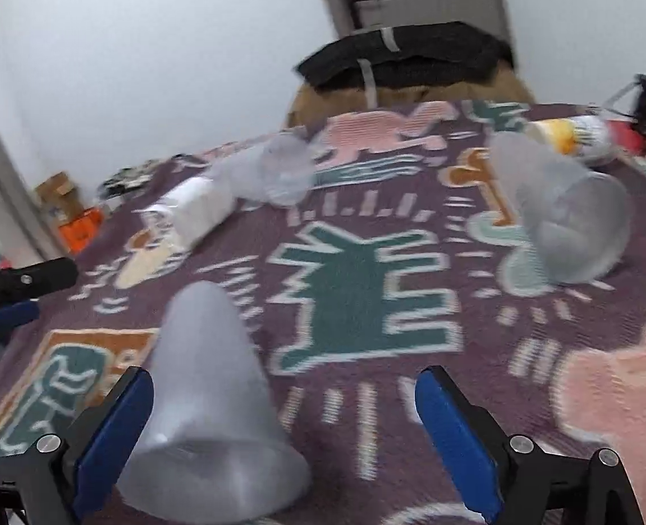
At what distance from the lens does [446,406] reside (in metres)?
0.09

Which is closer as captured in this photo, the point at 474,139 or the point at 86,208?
the point at 474,139

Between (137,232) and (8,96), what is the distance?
268.7 cm

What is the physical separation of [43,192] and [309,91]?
2504mm

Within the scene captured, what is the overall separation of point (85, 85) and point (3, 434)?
89.69 inches

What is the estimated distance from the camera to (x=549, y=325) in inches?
7.82

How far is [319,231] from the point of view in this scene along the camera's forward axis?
0.35 m

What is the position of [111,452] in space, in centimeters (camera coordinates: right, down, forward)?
(-5.3, 4.9, 6.8)

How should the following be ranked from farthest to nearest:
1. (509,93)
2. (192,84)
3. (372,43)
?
(192,84)
(372,43)
(509,93)

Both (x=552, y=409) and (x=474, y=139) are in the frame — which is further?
(x=474, y=139)

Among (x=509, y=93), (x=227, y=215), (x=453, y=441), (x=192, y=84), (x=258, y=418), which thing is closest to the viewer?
(x=453, y=441)

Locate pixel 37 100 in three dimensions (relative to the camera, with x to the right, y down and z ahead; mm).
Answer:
(-1986, -1201, 1698)

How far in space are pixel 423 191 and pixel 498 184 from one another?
86 mm

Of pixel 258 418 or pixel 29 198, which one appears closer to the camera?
pixel 258 418

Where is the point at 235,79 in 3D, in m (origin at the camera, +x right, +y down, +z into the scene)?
(-0.443, -0.982, 1.652)

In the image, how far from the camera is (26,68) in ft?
4.99

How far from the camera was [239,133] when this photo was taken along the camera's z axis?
6.079 feet

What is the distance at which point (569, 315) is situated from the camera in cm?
19.9

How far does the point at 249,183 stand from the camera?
0.40 metres

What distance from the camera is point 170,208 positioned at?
14.18 inches

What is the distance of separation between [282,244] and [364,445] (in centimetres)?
22.4

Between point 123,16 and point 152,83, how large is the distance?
1.559 ft

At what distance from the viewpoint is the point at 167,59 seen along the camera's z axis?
1578 millimetres
